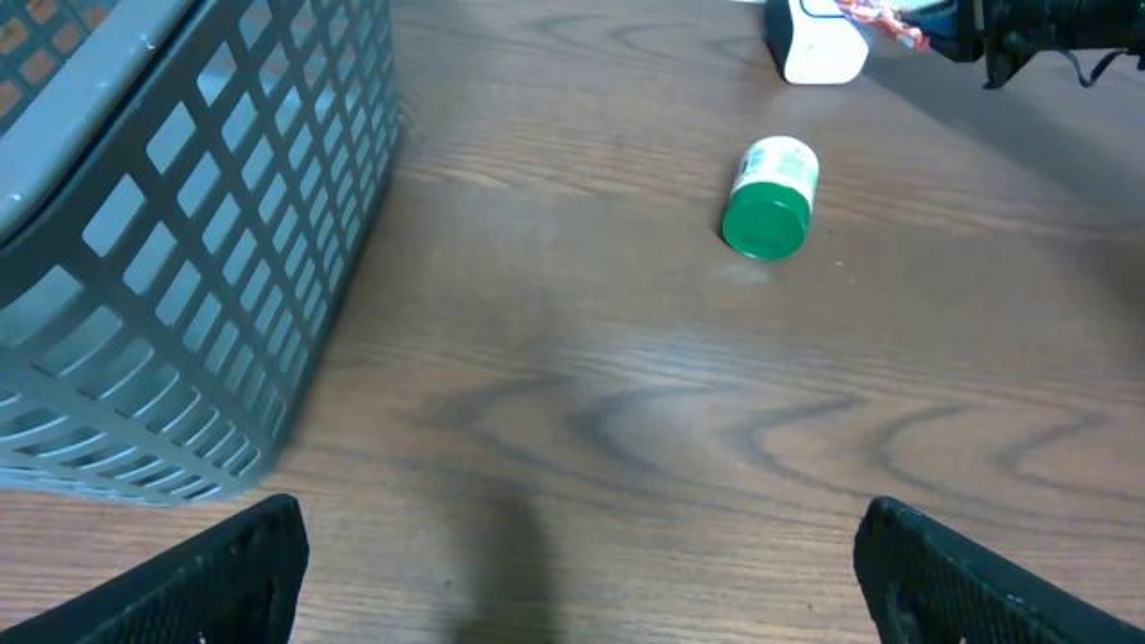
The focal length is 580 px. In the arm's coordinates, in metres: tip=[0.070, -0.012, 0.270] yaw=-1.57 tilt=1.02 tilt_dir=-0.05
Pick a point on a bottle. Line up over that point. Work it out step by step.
Bottle: at (773, 190)
Going straight down, the gripper lands at: (532, 642)
Gap right in the image: about 0.170 m
Gap up in the image: about 0.307 m
Image right, in the arm's axes = (cos(yaw), sin(yaw)) = (cos(-1.57), sin(-1.57)) = (0.001, -1.000)
Image up, in the arm's axes = (-sin(yaw), cos(yaw)) = (1.000, 0.001)
Move = gap right * image right + gap up * image up = 0.170 * (0.001, -1.000) + 0.307 * (1.000, 0.001) = (0.307, -0.170) m
New position = tip + move = (0.070, -0.012) + (0.307, -0.170) = (0.377, -0.182) m
Distance to move = sqrt(0.307^2 + (-0.170)^2) = 0.351 m
Lined up to begin with (within 0.02 m)? 0.351 >= 0.02, so no
